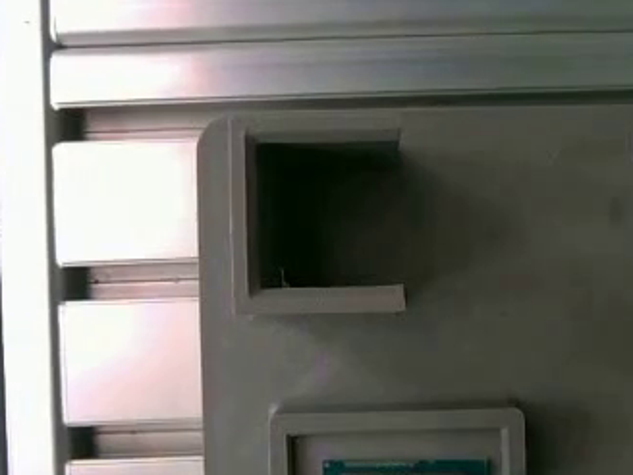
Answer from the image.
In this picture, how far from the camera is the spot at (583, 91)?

about 7.5 in

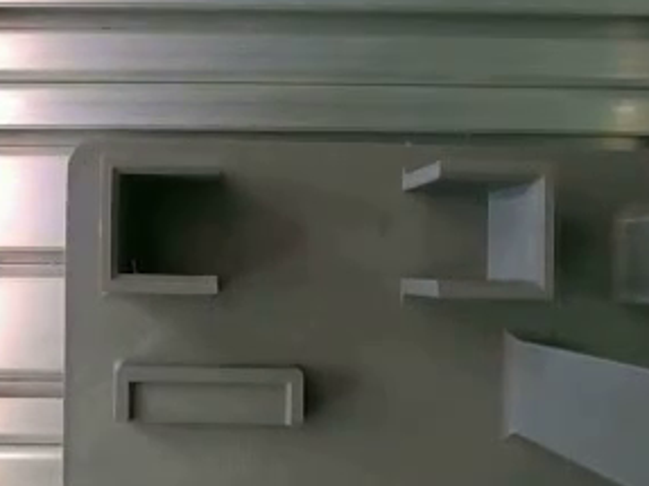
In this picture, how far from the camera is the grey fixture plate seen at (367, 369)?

about 11.5 in

